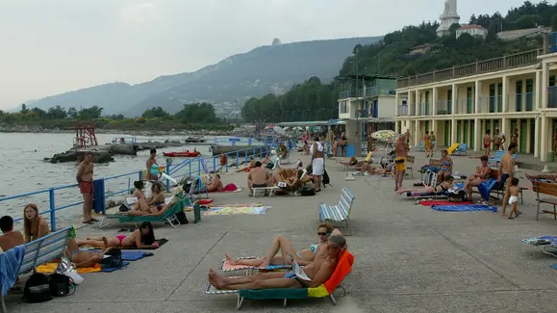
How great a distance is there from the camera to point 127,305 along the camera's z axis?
612 cm

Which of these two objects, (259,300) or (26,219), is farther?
(26,219)

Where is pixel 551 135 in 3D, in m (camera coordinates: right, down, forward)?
(13.55, -1.04, 25.93)

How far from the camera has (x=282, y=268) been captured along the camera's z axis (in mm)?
6812

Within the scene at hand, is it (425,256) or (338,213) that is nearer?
(425,256)

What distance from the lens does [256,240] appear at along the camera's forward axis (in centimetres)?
949

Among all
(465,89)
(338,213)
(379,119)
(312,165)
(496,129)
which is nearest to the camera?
(338,213)

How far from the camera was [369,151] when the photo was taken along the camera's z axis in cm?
2801

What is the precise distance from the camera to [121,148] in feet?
259

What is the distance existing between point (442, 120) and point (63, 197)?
2847 cm

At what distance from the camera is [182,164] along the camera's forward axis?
20.2 metres

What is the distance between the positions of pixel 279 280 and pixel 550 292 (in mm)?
3106

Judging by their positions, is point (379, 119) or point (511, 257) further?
point (379, 119)

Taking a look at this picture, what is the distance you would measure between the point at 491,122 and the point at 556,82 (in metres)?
7.30

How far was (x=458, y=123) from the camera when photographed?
39.2 meters

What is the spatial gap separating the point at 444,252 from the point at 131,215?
6.33m

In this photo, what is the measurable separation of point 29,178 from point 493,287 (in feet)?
146

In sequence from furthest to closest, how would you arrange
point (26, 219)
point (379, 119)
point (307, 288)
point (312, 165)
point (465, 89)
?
point (379, 119) > point (465, 89) > point (312, 165) > point (26, 219) > point (307, 288)

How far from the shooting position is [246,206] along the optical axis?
44.7ft

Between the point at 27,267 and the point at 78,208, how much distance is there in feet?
53.7

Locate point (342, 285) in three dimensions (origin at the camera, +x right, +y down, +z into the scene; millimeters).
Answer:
(796, 1578, 6628)

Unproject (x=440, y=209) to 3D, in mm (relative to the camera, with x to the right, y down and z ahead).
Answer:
(3750, 1224, 12323)

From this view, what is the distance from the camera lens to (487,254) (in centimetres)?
797
